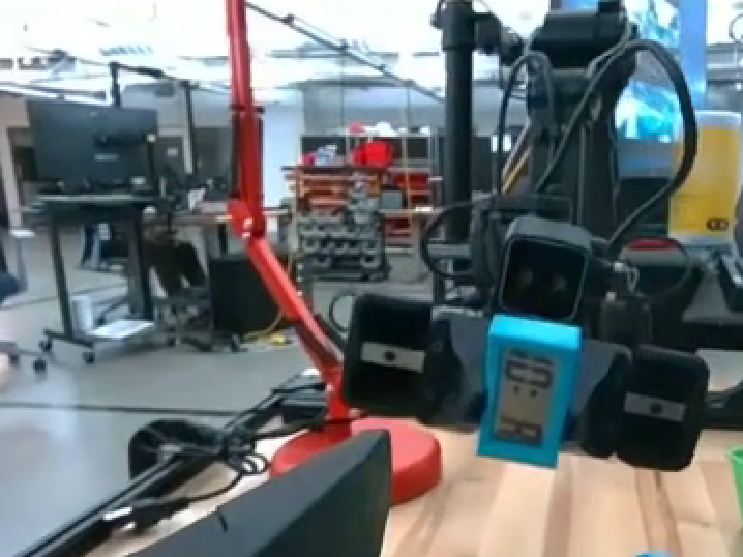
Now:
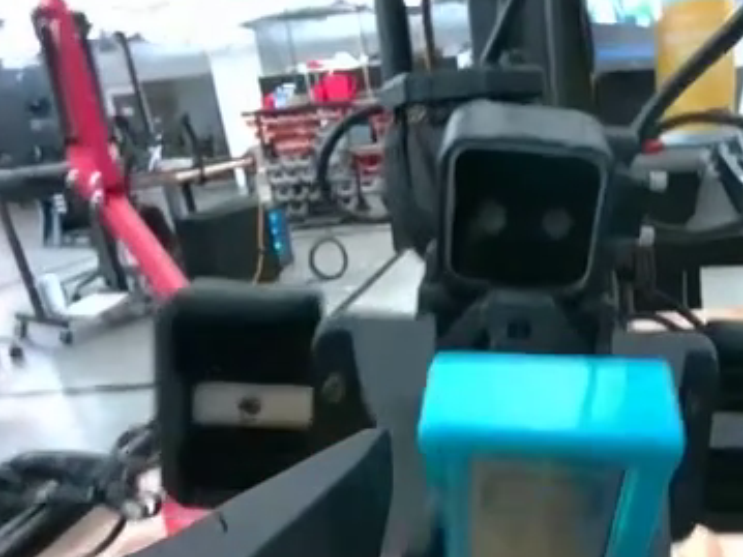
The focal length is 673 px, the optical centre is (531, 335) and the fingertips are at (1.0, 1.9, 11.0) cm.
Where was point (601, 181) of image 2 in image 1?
[584, 264]
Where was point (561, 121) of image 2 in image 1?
[569, 231]
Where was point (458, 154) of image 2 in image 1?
[513, 241]
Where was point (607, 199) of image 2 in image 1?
[588, 274]
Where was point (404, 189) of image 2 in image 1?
[482, 257]
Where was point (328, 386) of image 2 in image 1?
[434, 345]
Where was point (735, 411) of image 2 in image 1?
[643, 394]
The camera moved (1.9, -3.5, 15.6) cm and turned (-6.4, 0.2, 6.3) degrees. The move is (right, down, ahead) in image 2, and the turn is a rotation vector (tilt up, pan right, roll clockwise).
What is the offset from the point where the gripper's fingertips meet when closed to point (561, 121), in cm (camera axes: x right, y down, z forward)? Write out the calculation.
In image 1: (569, 231)
Lens distortion: too large to triangulate
Depth: about 18.3 cm
Right of the camera = (x - centre x) * depth / focal length = (561 - 531) * 18.3 / 673 = 0.8 cm
Down from the camera = (y - centre y) * depth / focal length = (121 - 335) * 18.3 / 673 = -5.8 cm
From the fingertips = (right, down, depth) - fingertips = (0.8, -5.8, 18.3) - (1.0, 1.9, 11.0) = (-0.2, -7.7, 7.3) cm
Between the fingers? no
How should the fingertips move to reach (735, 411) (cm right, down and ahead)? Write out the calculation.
In image 1: (643, 394)
Lens distortion: small
Corrected for the turn = (643, 394) rotated by (6.4, -0.2, -6.3) degrees = (642, 306)
Disparity in y = 306 - 411 = -105 px
Pixels from centre = 306 - 335 = -29 px
Depth = (focal length * move down - pixels from centre * move ahead) / disparity = (673 * (-3.5) - (-29) * 15.6) / (-105) = (-2355.5 - (-452.4)) / (-105) = -1903.1 / (-105) = 18.1 cm
Right of the camera = (x - centre x) * depth / focal length = (735 - 531) * 18.1 / 673 = 5.5 cm
Down from the camera = (y - centre y) * depth / focal length = (411 - 335) * 18.1 / 673 = 2.0 cm
From the fingertips = (right, down, depth) - fingertips = (5.5, 2.0, 18.1) - (1.0, 1.9, 11.0) = (4.5, 0.1, 7.1) cm
Between the fingers? no
